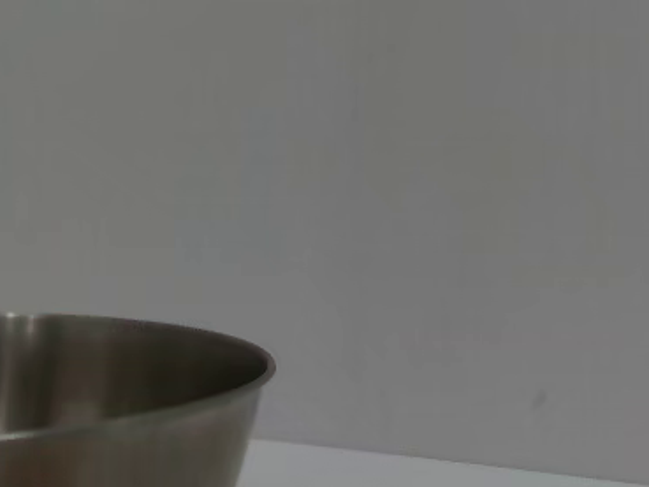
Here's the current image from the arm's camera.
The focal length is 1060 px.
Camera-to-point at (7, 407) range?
roughly 45.7 cm
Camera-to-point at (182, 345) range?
roughly 42.6 cm
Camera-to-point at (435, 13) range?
roughly 54.5 cm
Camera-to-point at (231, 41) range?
roughly 58.0 cm
